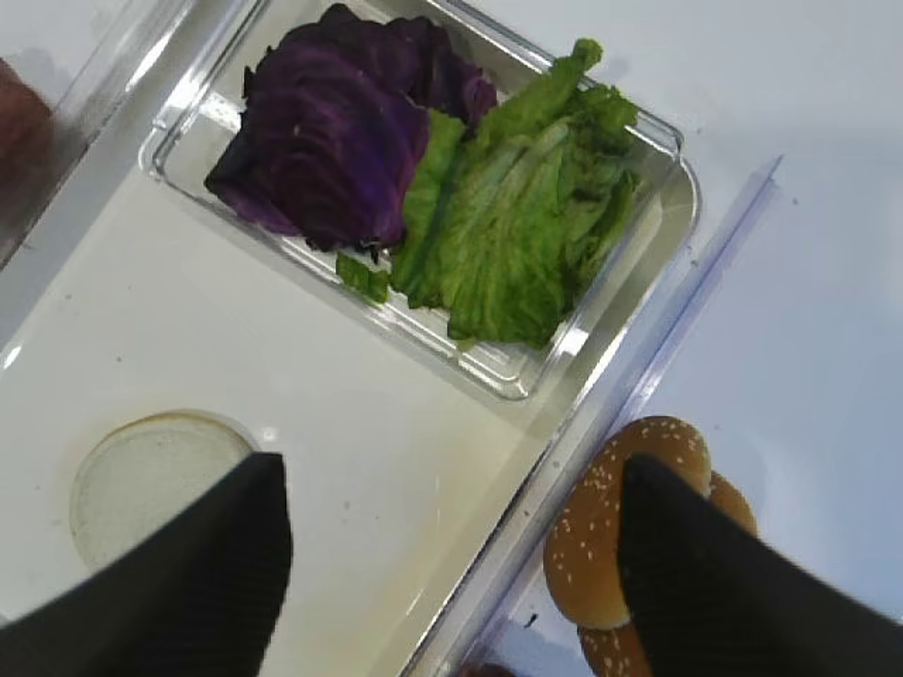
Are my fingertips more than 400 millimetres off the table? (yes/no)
no

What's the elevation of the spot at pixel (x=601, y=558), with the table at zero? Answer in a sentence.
Measured up from the table, the spot at pixel (x=601, y=558) is at 79 millimetres.

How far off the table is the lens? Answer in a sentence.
The camera is 336 millimetres above the table.

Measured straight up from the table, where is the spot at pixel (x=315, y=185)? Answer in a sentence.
Measured up from the table, the spot at pixel (x=315, y=185) is at 31 millimetres.

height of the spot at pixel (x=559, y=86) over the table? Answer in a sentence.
The spot at pixel (x=559, y=86) is 57 millimetres above the table.

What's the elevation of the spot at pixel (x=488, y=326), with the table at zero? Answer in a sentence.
Relative to the table, the height of the spot at pixel (x=488, y=326) is 32 millimetres.

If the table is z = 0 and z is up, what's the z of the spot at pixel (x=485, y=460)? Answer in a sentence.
Measured up from the table, the spot at pixel (x=485, y=460) is at 0 millimetres.

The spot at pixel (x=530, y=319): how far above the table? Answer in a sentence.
Relative to the table, the height of the spot at pixel (x=530, y=319) is 37 millimetres.

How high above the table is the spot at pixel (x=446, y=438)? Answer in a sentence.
Measured up from the table, the spot at pixel (x=446, y=438) is at 0 millimetres.

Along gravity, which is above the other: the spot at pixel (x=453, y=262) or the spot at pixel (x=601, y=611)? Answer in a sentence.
The one that's higher is the spot at pixel (x=601, y=611).

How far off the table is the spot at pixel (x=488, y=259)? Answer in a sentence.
The spot at pixel (x=488, y=259) is 29 millimetres above the table.

